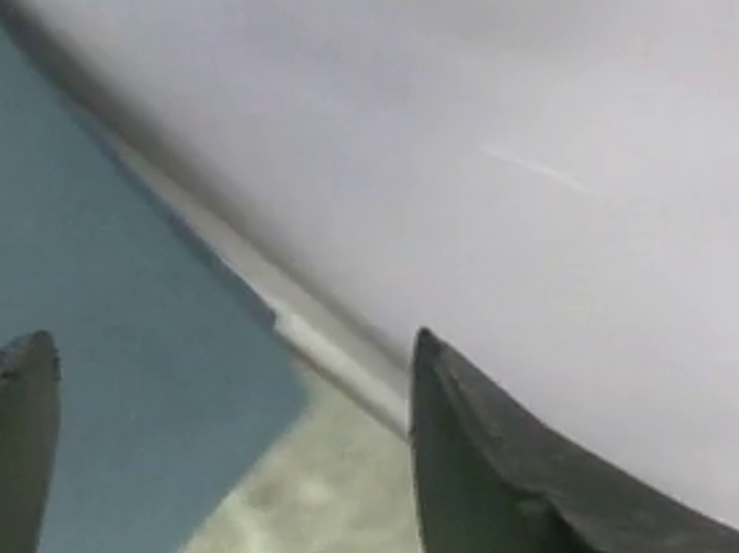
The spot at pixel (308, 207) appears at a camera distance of 13.5 inches.
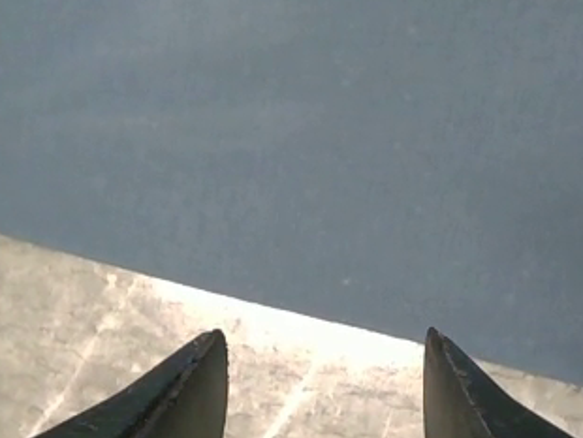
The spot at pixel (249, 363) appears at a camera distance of 11.0 inches.
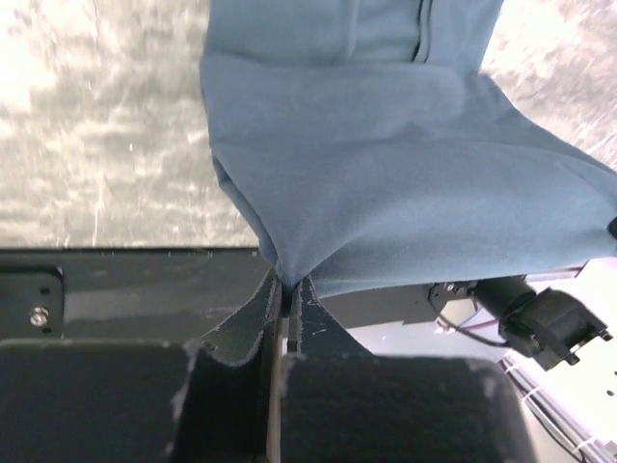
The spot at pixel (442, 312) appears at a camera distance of 21.6 inches.
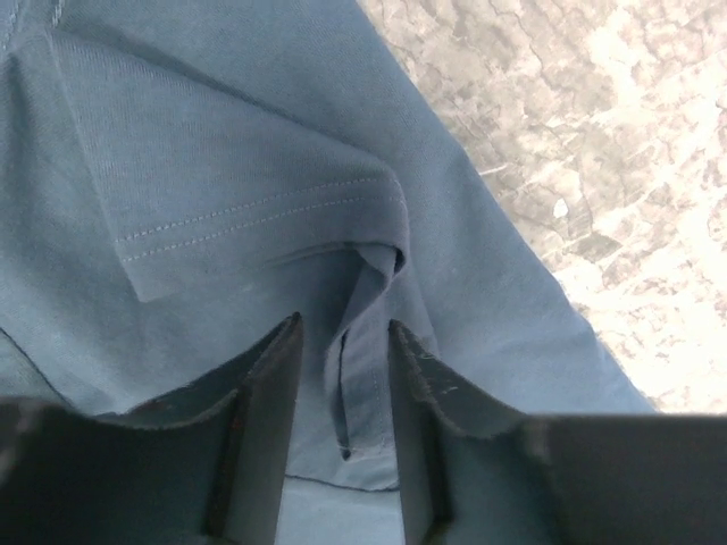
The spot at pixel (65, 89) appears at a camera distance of 4.5 inches.
